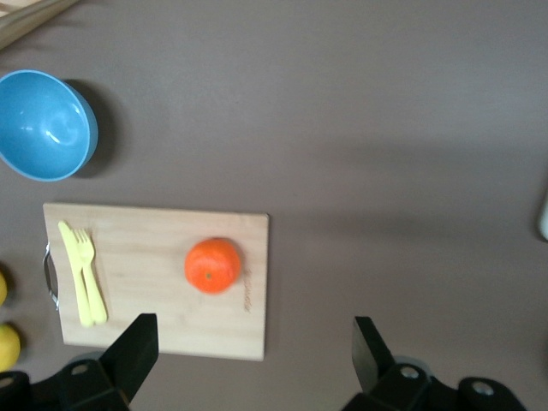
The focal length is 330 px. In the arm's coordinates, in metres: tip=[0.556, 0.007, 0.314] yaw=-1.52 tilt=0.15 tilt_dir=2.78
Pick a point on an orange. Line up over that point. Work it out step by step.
Orange: at (211, 261)
Spot straight below the gripper: (282, 203)
Error right in the image ≈ -0.090 m
Error up in the image ≈ -0.064 m
Image right, in the arm's axes = (cos(yaw), sin(yaw)) = (cos(-1.52), sin(-1.52)) = (0.051, -0.999)
Image up, in the arm's axes = (-sin(yaw), cos(yaw)) = (0.999, 0.051)
Move = error right · image right + error up · image up = -0.090 · (0.051, -0.999) + (-0.064) · (0.999, 0.051) = (-0.069, 0.087) m
Target = tip + move = (0.556, 0.007) + (-0.069, 0.087) = (0.487, 0.094) m
Distance to move = √((-0.069)² + 0.087²) = 0.111 m
Already lined up (within 0.02 m)? 0.111 ≥ 0.02, so no
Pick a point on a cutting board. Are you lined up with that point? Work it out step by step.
Cutting board: at (143, 244)
Spot straight below the gripper: (282, 203)
Error right in the image ≈ -0.206 m
Error up in the image ≈ -0.059 m
Image right, in the arm's axes = (cos(yaw), sin(yaw)) = (cos(-1.52), sin(-1.52)) = (0.051, -0.999)
Image up, in the arm's axes = (-sin(yaw), cos(yaw)) = (0.999, 0.051)
Move = error right · image right + error up · image up = -0.206 · (0.051, -0.999) + (-0.059) · (0.999, 0.051) = (-0.069, 0.203) m
Target = tip + move = (0.556, 0.007) + (-0.069, 0.203) = (0.487, 0.210) m
Distance to move = √((-0.069)² + 0.203²) = 0.214 m
Lined up (within 0.02 m)? 0.214 ≥ 0.02, so no
